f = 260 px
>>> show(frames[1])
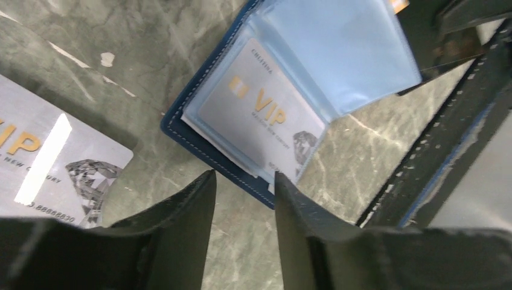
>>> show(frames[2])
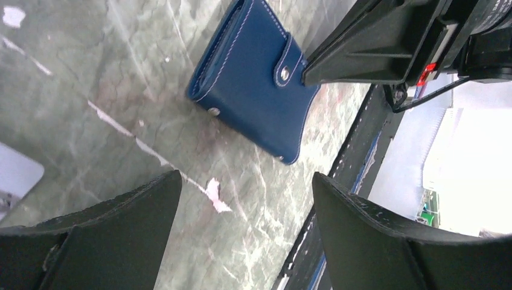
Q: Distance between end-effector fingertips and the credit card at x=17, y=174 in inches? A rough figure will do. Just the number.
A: 4
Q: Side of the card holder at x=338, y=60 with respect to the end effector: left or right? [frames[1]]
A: right
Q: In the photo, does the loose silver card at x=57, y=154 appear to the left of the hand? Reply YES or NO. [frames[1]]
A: YES.
